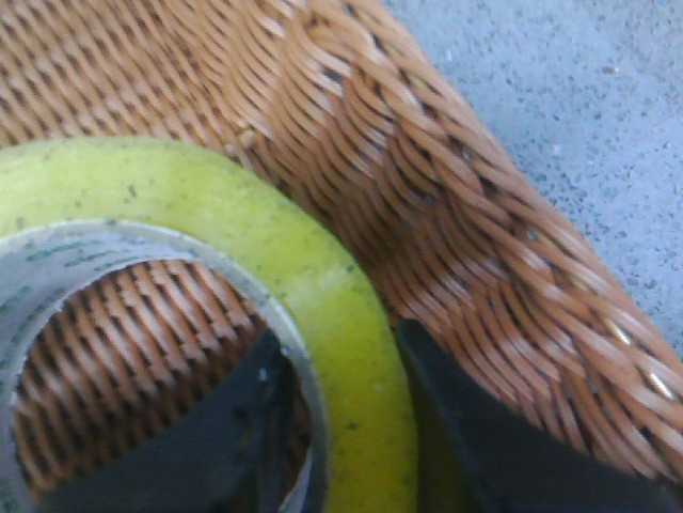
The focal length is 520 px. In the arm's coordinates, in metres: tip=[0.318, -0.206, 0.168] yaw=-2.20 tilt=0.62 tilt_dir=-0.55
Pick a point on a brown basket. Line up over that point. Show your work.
Brown basket: pixel (316, 91)
Spot straight below the gripper: (340, 384)
Offset right in the image ≈ -0.009 m
Offset up in the image ≈ 0.073 m
Image right, in the arm's axes = (cos(yaw), sin(yaw)) = (cos(-2.20), sin(-2.20)) = (-0.589, -0.808)
Image up, in the arm's axes = (-sin(yaw), cos(yaw)) = (0.808, -0.589)
Move = offset right × image right + offset up × image up = -0.009 × (-0.589, -0.808) + 0.073 × (0.808, -0.589) = (0.064, -0.036) m
Target = tip + move = (0.318, -0.206) + (0.064, -0.036) = (0.382, -0.242) m
Distance to move = √(0.064² + (-0.036)²) = 0.073 m
Lined up before moving (within 0.02 m)? 0.073 ≥ 0.02, so no
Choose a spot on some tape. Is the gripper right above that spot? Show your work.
Tape: pixel (91, 207)
Spot straight below the gripper: (340, 384)
Offset right in the image ≈ -0.041 m
Offset up in the image ≈ 0.027 m
Image right, in the arm's axes = (cos(yaw), sin(yaw)) = (cos(-2.20), sin(-2.20)) = (-0.589, -0.808)
Image up, in the arm's axes = (-sin(yaw), cos(yaw)) = (0.808, -0.589)
Move = offset right × image right + offset up × image up = -0.041 × (-0.589, -0.808) + 0.027 × (0.808, -0.589) = (0.046, 0.017) m
Target = tip + move = (0.318, -0.206) + (0.046, 0.017) = (0.364, -0.189) m
Distance to move = √(0.046² + 0.017²) = 0.049 m
Lined up (within 0.02 m)? 0.049 ≥ 0.02, so no
